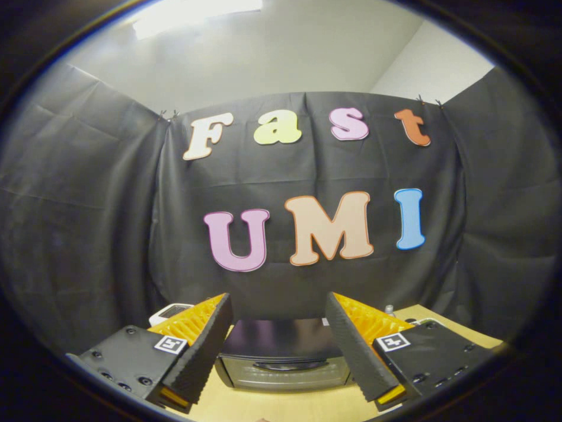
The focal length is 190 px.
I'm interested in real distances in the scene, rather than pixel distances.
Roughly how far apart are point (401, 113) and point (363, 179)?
23.60 inches

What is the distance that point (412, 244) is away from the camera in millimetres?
721

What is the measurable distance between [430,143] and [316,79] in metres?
0.827

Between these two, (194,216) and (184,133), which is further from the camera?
(184,133)

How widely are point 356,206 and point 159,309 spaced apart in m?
1.139

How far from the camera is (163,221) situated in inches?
33.19

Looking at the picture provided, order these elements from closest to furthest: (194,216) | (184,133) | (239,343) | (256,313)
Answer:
1. (239,343)
2. (256,313)
3. (194,216)
4. (184,133)

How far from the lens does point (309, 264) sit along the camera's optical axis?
0.754 metres

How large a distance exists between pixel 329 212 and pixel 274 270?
14.09 inches

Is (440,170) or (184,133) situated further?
(184,133)

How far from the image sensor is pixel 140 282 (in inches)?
27.42

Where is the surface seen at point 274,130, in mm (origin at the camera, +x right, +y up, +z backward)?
(-34, 452, -880)

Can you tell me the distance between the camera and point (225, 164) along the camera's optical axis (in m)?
0.868

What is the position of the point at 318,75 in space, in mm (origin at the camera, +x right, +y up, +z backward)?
(233, 997, -922)

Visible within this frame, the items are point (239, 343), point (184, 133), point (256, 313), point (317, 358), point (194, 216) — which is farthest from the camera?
point (184, 133)

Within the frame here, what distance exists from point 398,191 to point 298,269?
594 millimetres

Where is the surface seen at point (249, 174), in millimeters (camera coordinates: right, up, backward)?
(-141, 185, -843)

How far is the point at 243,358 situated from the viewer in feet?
1.302

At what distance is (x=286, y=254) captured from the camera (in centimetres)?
77.2

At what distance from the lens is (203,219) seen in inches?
32.79

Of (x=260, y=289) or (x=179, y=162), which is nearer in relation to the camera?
(x=260, y=289)

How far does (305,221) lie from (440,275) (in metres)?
0.793

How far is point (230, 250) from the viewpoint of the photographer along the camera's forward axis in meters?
0.797
